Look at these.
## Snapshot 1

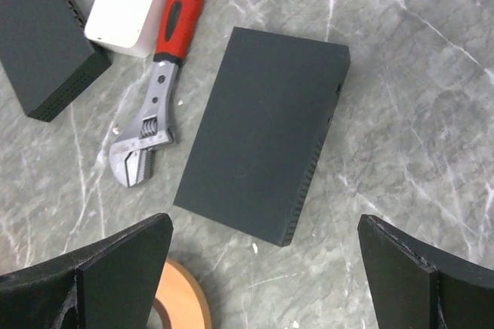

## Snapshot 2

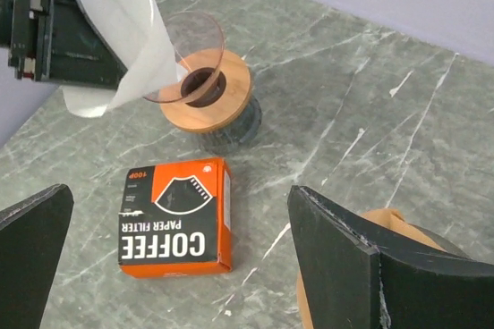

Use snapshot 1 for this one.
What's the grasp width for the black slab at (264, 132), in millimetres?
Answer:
102 mm
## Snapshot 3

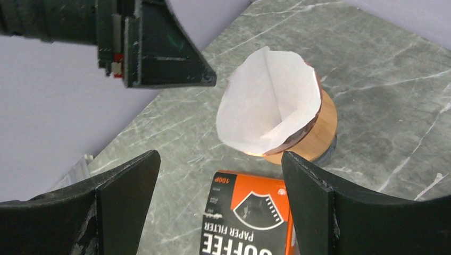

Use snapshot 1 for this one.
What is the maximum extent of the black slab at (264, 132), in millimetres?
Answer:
157 mm
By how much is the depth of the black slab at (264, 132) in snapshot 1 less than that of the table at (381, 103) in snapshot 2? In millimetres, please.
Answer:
259 mm
